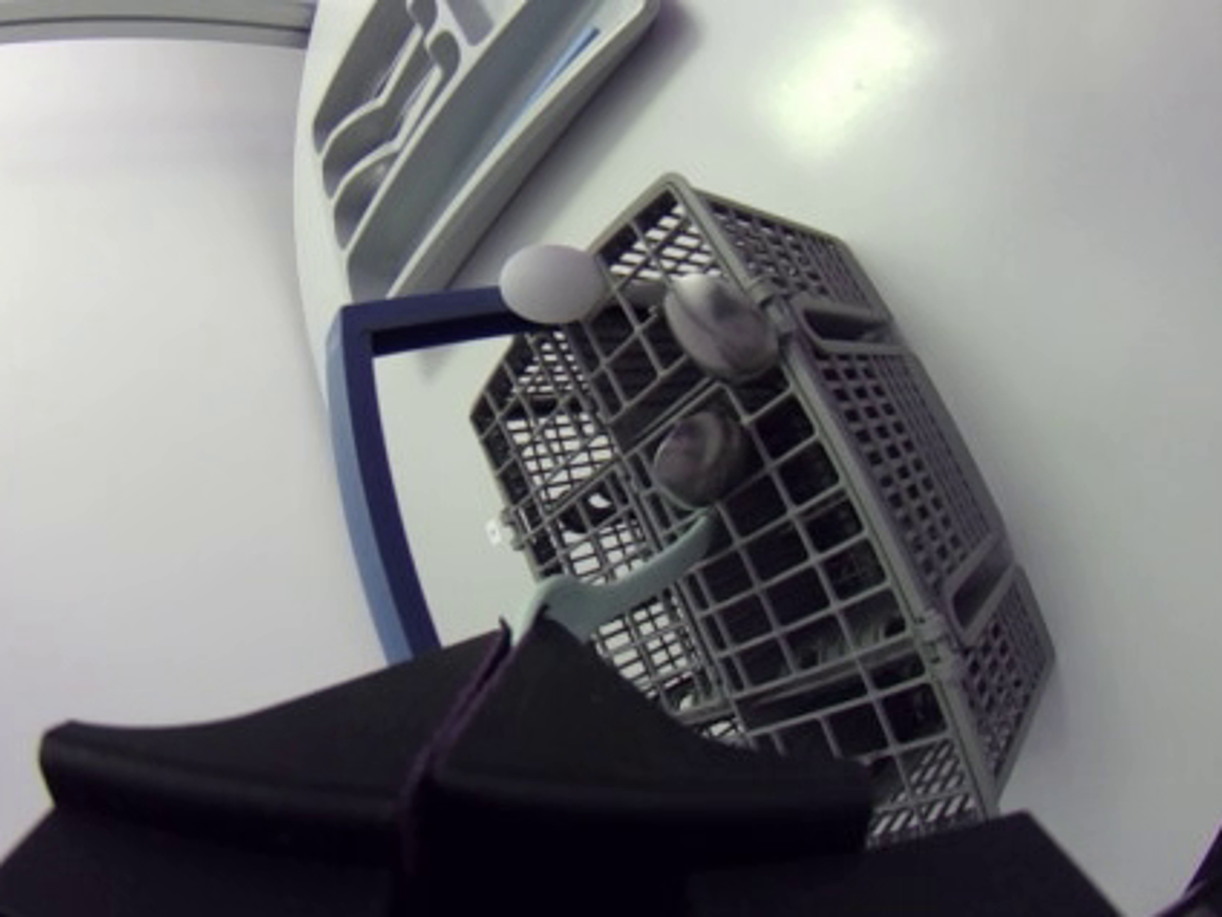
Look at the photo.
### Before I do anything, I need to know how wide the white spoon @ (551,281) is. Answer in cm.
around 2.6 centimetres

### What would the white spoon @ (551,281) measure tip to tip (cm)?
around 3.8 centimetres

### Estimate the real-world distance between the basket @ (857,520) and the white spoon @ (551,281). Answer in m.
around 0.120 metres

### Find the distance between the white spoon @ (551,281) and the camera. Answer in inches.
around 8.2 inches

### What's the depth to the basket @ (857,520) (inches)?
around 6.3 inches

